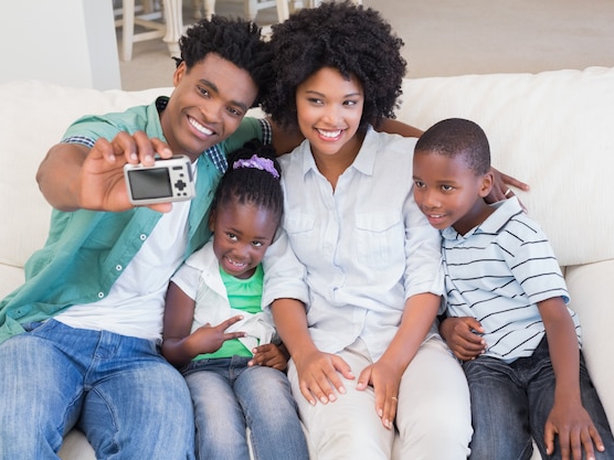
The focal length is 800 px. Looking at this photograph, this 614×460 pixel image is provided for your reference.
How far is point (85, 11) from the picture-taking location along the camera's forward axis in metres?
2.24

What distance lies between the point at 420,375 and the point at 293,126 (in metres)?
0.61

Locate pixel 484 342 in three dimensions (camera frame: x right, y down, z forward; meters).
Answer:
(0.35, 0.22, 1.59)

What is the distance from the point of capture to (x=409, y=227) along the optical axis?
1.67 meters

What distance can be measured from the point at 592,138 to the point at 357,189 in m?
0.54

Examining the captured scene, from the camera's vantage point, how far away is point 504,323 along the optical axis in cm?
159

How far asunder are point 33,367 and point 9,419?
0.38 feet

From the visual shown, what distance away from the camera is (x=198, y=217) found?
1.67m

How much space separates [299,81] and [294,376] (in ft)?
1.95

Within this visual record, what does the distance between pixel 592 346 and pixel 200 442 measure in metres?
0.77

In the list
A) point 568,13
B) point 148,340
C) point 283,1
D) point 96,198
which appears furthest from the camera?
point 568,13

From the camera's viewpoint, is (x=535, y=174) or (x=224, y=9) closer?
(x=535, y=174)

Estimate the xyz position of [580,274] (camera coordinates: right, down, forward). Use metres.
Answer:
(0.61, 0.10, 1.77)

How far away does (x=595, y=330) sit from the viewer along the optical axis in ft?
5.15

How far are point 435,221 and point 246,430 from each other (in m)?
0.55

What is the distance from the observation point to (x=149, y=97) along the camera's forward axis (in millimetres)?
1954

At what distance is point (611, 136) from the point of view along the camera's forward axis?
177cm

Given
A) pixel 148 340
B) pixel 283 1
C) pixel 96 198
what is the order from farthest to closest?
pixel 283 1 → pixel 148 340 → pixel 96 198

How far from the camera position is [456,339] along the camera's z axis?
1612 mm

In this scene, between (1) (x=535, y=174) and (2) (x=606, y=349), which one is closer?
(2) (x=606, y=349)

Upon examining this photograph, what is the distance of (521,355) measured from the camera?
157 centimetres

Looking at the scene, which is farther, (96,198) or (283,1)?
(283,1)

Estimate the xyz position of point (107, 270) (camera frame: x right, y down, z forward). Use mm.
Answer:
(-393, 81, 1572)
